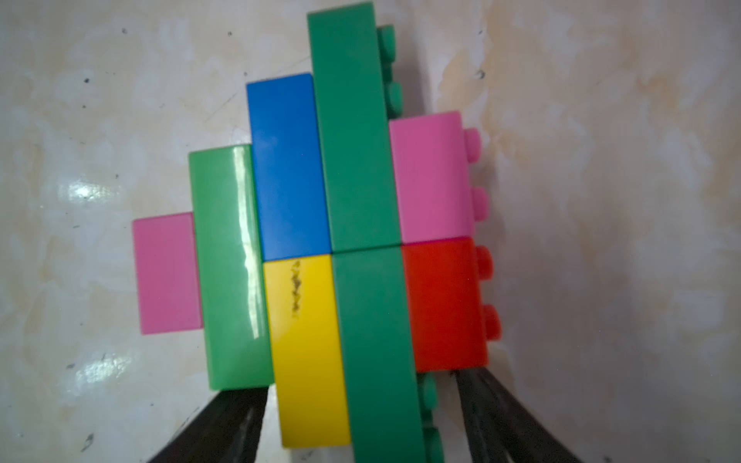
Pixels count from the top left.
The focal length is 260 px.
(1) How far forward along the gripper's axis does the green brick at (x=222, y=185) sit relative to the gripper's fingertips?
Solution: 0.8 centimeters
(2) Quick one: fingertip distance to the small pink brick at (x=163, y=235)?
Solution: 7.8 centimeters
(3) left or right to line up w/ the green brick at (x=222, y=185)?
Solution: Left
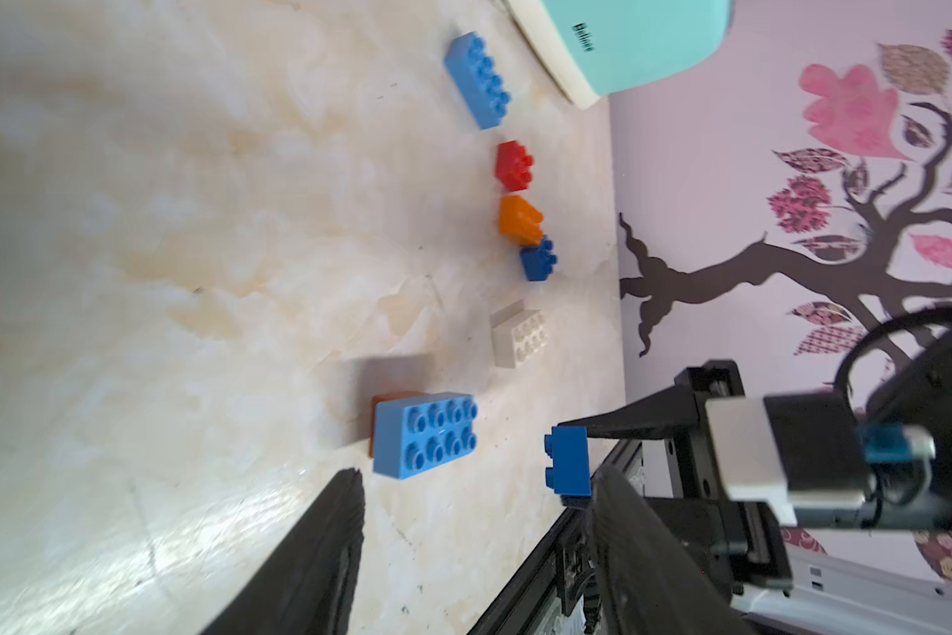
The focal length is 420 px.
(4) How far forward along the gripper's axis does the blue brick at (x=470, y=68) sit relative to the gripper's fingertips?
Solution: 27.8 centimeters
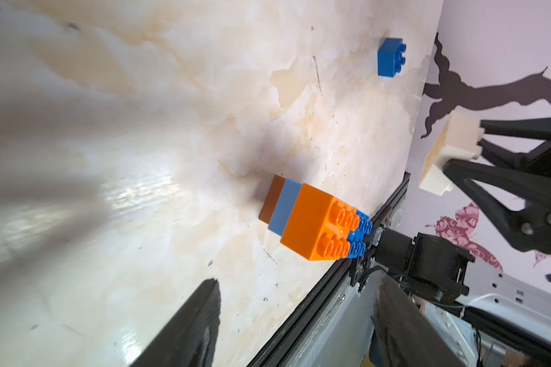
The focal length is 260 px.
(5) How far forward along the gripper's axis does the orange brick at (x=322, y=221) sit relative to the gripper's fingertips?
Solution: 3.6 centimeters
